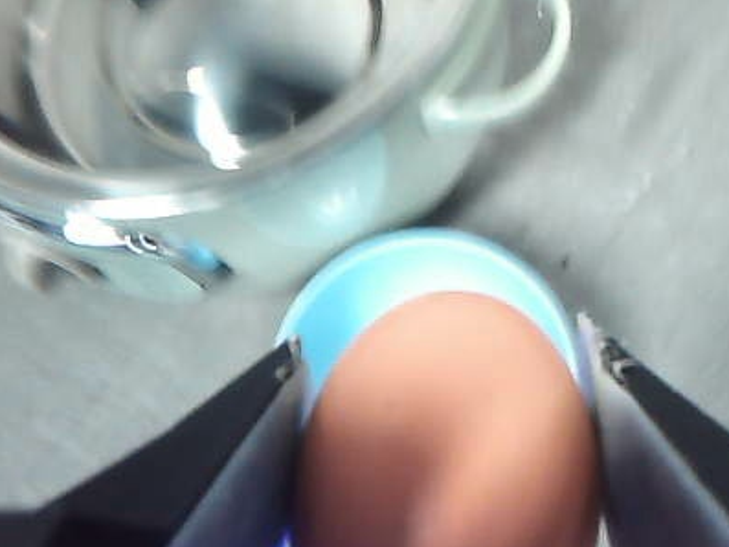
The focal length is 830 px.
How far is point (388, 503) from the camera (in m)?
0.097
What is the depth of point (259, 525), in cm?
10.5
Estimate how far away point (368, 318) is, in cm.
36.6
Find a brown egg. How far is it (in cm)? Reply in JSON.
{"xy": [447, 457], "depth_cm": 9.9}
